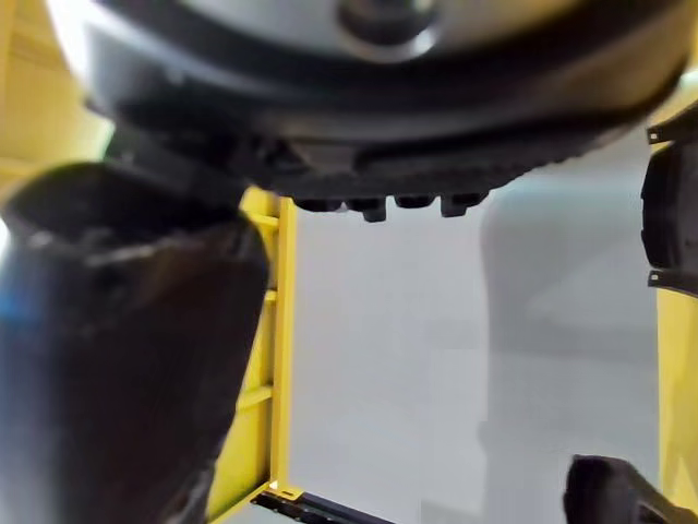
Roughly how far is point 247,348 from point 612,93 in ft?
0.225

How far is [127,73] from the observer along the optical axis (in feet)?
0.129

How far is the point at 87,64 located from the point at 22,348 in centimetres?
3.4

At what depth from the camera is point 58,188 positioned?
39 millimetres

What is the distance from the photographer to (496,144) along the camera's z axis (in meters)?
0.048

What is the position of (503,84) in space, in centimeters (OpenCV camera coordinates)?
(1.9, -2.4, 4.2)

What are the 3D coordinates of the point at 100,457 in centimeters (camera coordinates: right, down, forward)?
(-3.1, 2.3, 3.9)

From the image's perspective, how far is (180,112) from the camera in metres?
0.042

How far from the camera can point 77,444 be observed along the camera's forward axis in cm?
3.8

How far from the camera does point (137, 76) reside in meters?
0.040

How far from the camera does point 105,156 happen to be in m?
0.043

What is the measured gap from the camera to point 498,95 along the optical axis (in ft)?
0.140

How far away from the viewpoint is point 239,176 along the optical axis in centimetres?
5.0

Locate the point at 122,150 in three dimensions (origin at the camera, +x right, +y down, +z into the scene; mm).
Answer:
(-31, -16, 44)

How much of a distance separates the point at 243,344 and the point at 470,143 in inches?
1.87

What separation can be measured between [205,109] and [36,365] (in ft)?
0.117

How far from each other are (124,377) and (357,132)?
0.043 meters

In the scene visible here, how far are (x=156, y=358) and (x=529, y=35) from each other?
6.2cm
